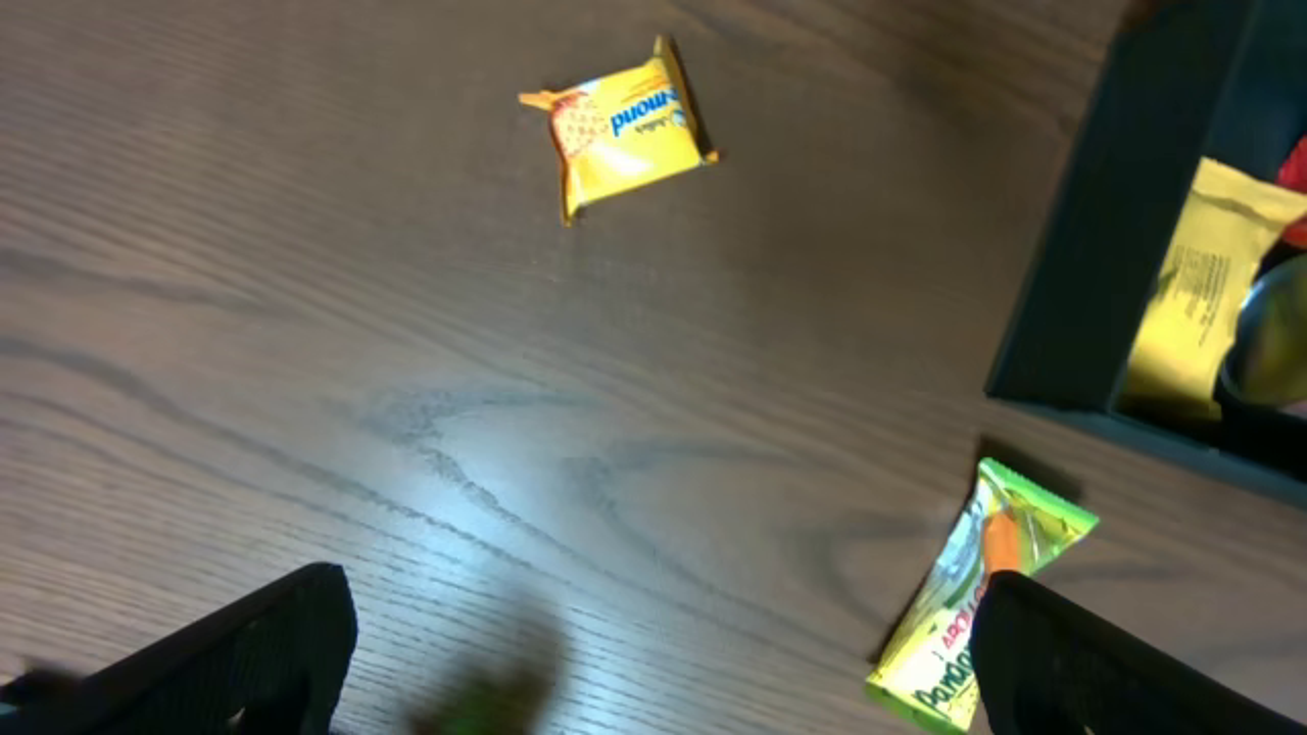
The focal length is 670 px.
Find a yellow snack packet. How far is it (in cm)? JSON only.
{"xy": [623, 125], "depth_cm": 28.4}
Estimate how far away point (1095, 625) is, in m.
0.07
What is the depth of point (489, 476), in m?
0.32
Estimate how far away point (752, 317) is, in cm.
31.5
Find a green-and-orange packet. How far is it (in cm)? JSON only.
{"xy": [1018, 527], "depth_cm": 29.2}
